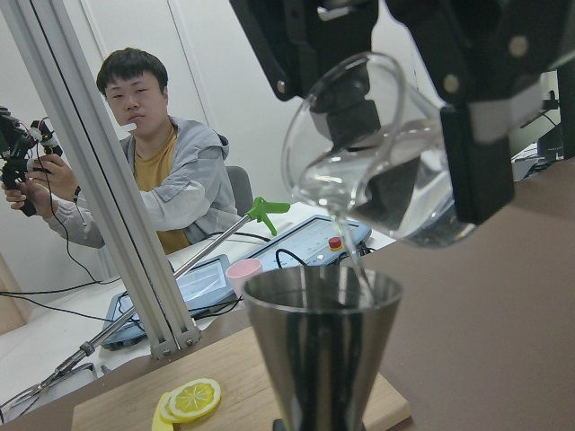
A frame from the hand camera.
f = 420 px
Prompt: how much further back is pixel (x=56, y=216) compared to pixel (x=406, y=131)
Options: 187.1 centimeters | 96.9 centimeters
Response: 96.9 centimeters

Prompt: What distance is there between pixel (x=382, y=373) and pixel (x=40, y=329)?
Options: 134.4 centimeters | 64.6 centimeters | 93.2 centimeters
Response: 93.2 centimeters

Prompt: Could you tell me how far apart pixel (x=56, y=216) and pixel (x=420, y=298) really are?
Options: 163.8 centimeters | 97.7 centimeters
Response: 97.7 centimeters

